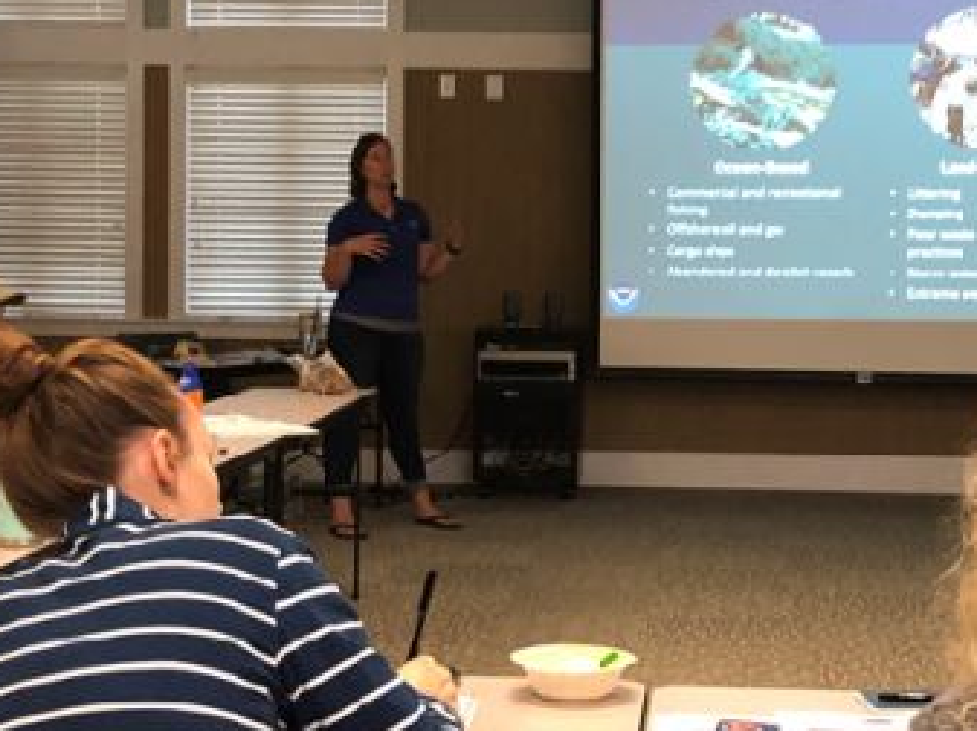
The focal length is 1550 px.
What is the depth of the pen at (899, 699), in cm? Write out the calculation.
Opposite edges: (872, 699), (933, 699)
True span across the line of sight: about 8.4 cm
Span in the image = 933 - 872 = 61 px
Distance from the camera = focal length * true span / span in the image = 1550 * 8.4 / 61 = 213.4 cm
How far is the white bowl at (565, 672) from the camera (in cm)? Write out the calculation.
Opposite edges: (509, 658), (636, 664)
True span across the line of sight: about 17.2 cm
Span in the image = sqrt((636 - 509)^2 + (664 - 658)^2) = 127 px
Distance from the camera = focal length * true span / span in the image = 1550 * 17.2 / 127 = 209.9 cm
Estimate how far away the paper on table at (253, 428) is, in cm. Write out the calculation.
Opposite edges: (205, 426), (315, 428)
True span across the line of sight: about 32.0 cm
Span in the image = sqrt((315 - 205)^2 + (428 - 426)^2) = 110 px
Distance from the camera = focal length * true span / span in the image = 1550 * 32.0 / 110 = 450.9 cm
